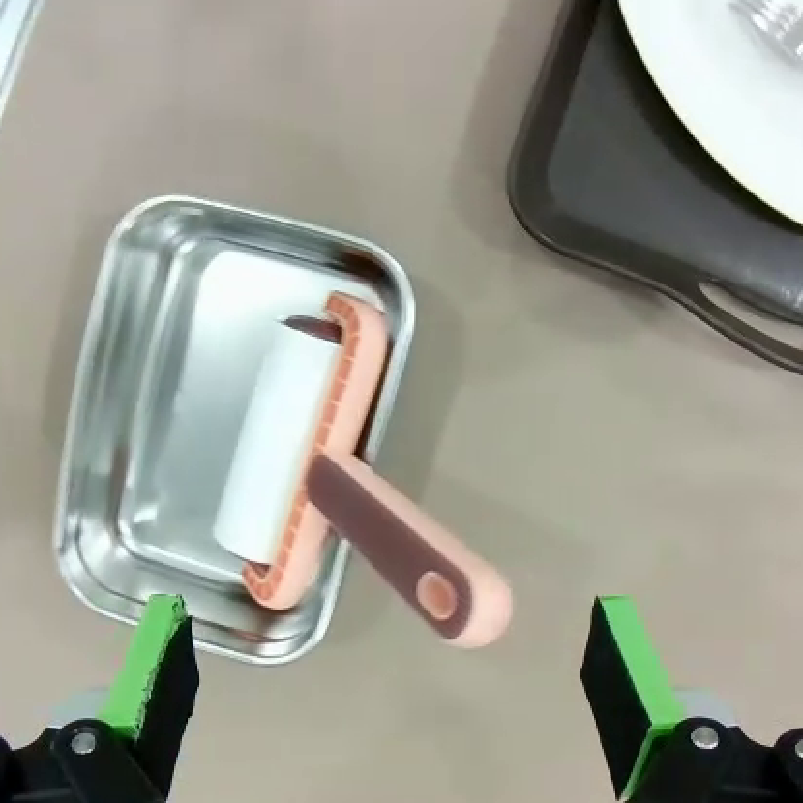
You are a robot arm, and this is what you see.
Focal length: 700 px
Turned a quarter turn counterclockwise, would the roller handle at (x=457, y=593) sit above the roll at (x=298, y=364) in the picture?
Yes.
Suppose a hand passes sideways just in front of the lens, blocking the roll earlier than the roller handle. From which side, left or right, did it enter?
Left.
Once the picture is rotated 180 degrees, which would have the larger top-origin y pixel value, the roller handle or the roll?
The roll.
